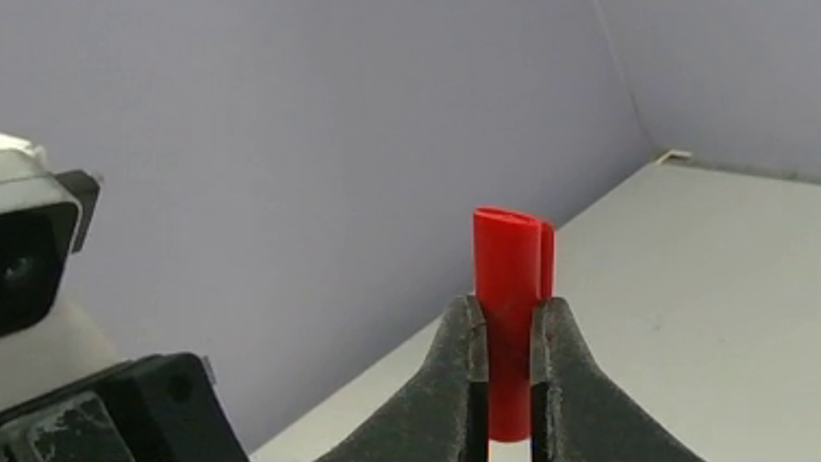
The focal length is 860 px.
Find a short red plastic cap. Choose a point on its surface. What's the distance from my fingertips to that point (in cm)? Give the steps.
Where the fingertips would meet: pixel (511, 316), depth ≈ 15.0 cm
Short red plastic cap: pixel (515, 246), depth ≈ 13.9 cm
Forward = object depth - fingertip depth = 13.9 - 15.0 = -1.1 cm
Right of the fingertips ≈ 0.1 cm
Down from the fingertips ≈ -1.3 cm
Straight-line distance = sqrt(forward^2 + right^2 + down^2) = sqrt((-1.1)^2 + 0.1^2 + (-1.3)^2) = 1.7 cm
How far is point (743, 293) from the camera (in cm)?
65.7
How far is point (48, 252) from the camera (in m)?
0.20
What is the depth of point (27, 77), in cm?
63.7
